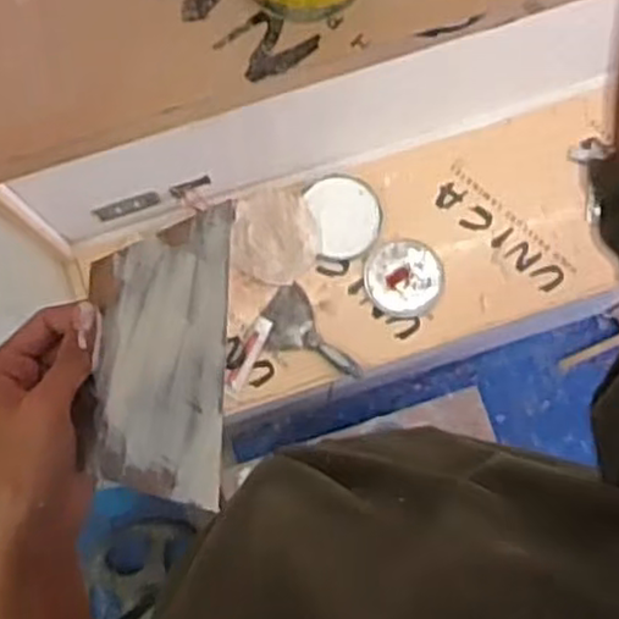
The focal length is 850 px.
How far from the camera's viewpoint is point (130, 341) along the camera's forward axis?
0.436 m

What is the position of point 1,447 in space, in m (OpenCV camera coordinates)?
(-0.153, 0.069, 0.422)

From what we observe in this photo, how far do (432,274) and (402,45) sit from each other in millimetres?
1093

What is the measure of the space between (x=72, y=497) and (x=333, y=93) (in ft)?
4.393

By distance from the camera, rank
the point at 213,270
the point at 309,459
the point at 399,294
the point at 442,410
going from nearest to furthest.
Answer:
1. the point at 213,270
2. the point at 309,459
3. the point at 399,294
4. the point at 442,410

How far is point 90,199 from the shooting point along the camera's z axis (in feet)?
5.154

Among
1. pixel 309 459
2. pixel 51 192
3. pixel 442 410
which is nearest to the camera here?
pixel 309 459

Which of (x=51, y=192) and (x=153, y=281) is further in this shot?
(x=51, y=192)

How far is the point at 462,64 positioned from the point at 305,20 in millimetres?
1126

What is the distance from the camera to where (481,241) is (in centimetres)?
171.9

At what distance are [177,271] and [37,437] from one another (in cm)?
10.6

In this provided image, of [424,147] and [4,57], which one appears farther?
[424,147]

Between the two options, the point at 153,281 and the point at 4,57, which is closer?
the point at 153,281

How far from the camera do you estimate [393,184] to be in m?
1.730

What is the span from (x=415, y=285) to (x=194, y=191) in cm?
47.2

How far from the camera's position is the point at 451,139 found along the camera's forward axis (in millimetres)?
1728

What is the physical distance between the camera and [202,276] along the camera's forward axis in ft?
1.352

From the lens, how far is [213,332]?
40.0 cm

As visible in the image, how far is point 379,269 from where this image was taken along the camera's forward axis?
1.708 m

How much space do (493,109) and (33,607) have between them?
1.466 meters

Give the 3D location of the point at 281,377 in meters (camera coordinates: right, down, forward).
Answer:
(-0.055, 0.134, 1.667)

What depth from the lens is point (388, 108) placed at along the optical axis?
5.566ft

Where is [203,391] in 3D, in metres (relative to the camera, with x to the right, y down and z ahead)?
(-0.050, 0.038, 0.397)
